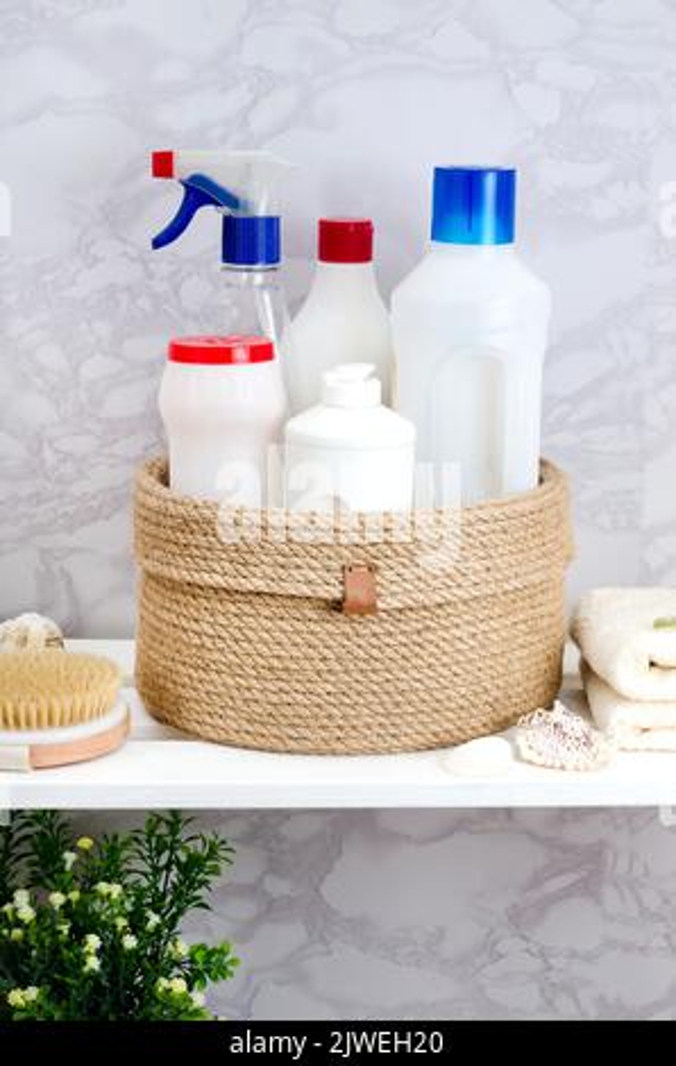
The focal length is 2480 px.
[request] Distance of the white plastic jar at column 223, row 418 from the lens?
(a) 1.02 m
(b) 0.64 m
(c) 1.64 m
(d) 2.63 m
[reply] (c) 1.64 m
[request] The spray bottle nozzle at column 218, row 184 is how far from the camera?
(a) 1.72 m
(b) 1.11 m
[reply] (a) 1.72 m
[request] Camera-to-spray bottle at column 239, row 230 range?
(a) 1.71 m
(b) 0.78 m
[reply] (a) 1.71 m
